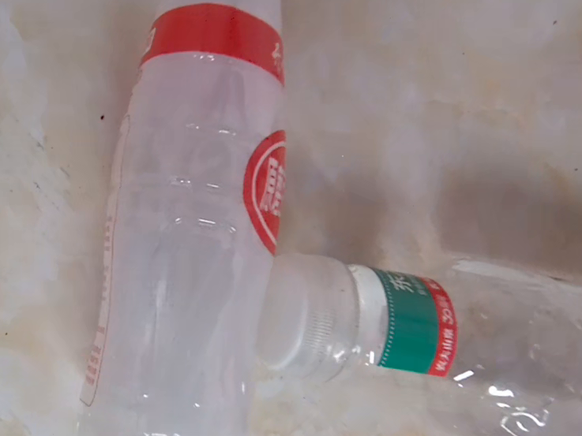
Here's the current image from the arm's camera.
Pixel (535, 30) sits deeper in the scene than pixel (204, 89), by 0.111m.
Relative to the camera, the frosted red-capped bottle at (194, 259) sits at a depth of 0.149m.
Pixel (264, 260) lies at roughly 0.165m from the camera.
By my estimate, pixel (228, 42) is 0.160m from the camera.
Between pixel (543, 271) and pixel (44, 284), the object deeper in the scene is pixel (543, 271).
Seen from the camera, pixel (450, 333) lies at a depth of 0.193m.
Taking depth into account, the frosted red-capped bottle at (194, 259) and pixel (264, 260) are 0.025m apart.
The distance separating pixel (204, 89) and pixel (44, 284) is roughly 0.087m.
